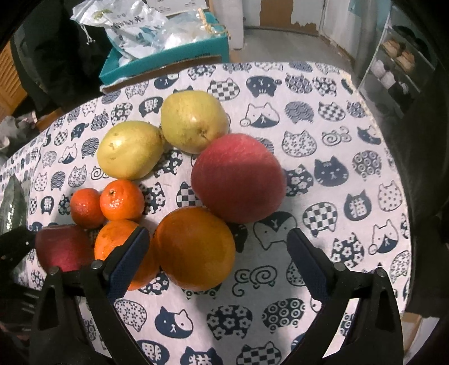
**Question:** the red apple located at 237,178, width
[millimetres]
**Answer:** Roughly 67 millimetres.

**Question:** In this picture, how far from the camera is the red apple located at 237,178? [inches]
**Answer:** The depth is 4.2 inches.

